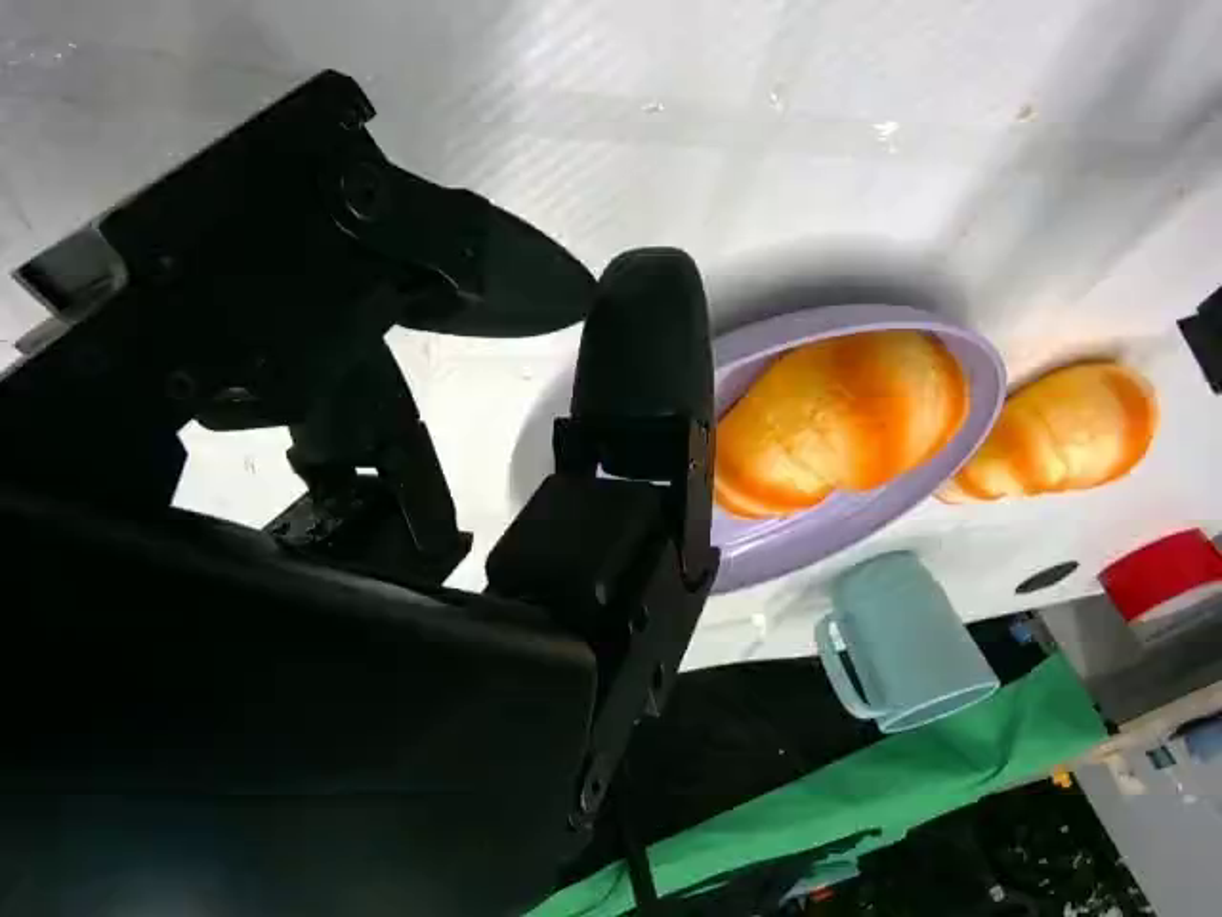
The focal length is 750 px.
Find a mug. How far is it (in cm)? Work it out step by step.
Pixel: (923, 669)
Opposite edges: (846, 571), (937, 719)
Span in the image = sqrt((937 - 846)^2 + (719 - 571)^2) = 174 px
True span: about 11.2 cm
Depth = focal length * true span / span in the image = 750 * 11.2 / 174 = 48.3 cm
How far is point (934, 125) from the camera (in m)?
0.210
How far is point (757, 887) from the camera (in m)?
1.306
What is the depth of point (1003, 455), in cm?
34.3
